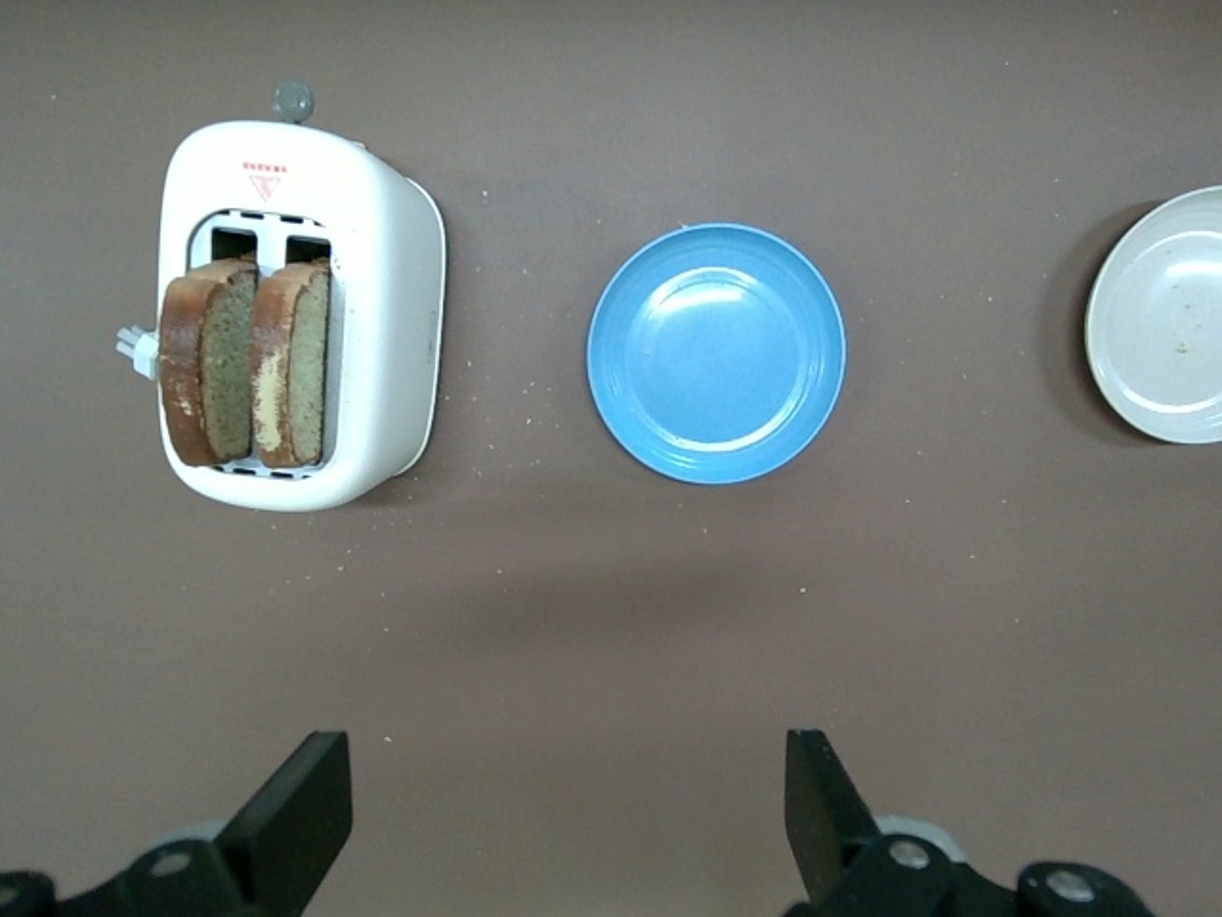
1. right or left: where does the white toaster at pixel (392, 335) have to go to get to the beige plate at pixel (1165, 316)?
right
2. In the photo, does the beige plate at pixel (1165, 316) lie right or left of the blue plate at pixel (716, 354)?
right
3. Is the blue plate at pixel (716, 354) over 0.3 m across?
no
